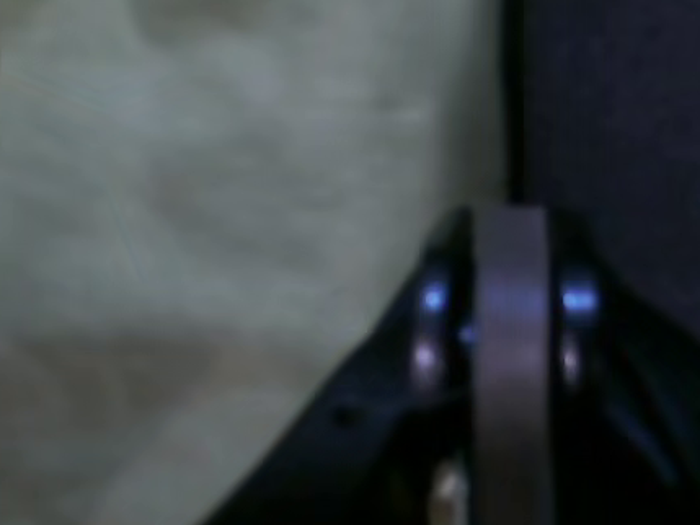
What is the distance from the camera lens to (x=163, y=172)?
0.203 m

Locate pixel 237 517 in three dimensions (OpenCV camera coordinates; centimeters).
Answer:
(-0.8, 2.0, 7.1)

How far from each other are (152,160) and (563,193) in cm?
8.8

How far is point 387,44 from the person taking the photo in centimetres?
18.2

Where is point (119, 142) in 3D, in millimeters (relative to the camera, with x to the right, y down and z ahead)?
(-47, -25, 207)

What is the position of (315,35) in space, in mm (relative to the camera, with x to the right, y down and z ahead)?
(-5, -45, 189)

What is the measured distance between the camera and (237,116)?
0.644ft

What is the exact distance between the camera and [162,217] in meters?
0.204

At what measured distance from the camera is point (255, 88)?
0.639 feet

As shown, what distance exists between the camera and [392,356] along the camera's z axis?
0.088 m

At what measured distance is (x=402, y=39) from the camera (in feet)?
0.595

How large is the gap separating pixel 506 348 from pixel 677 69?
0.394 feet

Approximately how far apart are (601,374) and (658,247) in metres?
0.113

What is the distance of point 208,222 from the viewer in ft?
0.655

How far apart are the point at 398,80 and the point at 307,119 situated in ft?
0.069

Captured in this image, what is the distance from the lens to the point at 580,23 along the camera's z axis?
0.193m
